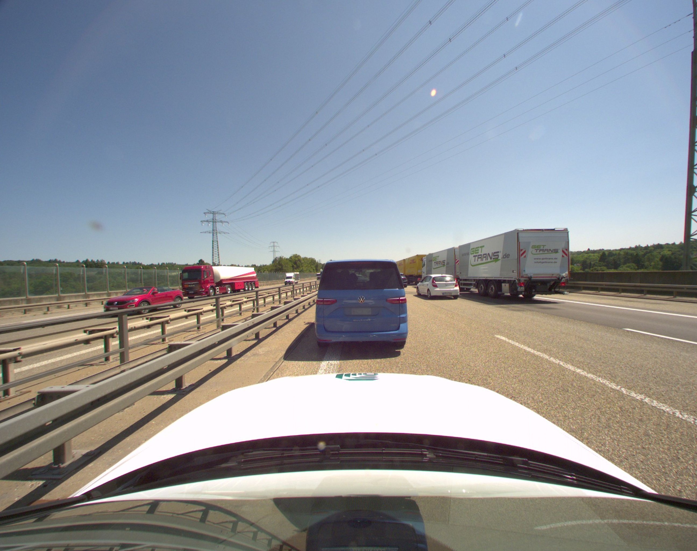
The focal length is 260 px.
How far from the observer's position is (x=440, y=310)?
35.4 ft

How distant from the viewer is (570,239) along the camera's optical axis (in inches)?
504

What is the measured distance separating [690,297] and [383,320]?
684 inches

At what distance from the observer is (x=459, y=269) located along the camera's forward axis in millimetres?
20073

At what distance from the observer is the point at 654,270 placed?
1475 cm

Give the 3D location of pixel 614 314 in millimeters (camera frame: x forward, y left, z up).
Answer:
(8893, -8910, -1372)

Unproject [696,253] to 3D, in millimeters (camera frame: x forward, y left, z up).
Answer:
(29990, -39419, 2328)

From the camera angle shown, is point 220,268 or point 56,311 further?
point 220,268

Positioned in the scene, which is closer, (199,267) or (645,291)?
(645,291)

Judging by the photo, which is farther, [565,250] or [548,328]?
[565,250]

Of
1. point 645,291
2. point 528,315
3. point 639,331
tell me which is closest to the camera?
point 639,331

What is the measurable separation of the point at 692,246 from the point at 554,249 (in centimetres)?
3233

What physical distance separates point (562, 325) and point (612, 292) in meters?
13.7

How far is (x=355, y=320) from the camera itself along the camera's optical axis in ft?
16.1

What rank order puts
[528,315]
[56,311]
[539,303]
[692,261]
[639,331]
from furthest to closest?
[692,261], [56,311], [539,303], [528,315], [639,331]

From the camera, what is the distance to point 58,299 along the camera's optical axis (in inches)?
813

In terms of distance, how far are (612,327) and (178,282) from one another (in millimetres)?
41167

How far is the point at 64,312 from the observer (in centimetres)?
1922

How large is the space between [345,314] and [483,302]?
36.5 feet

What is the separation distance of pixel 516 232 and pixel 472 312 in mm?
5764

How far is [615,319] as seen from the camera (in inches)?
320

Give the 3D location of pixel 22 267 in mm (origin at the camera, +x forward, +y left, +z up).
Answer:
(18765, 23816, 482)

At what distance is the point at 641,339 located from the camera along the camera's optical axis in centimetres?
576
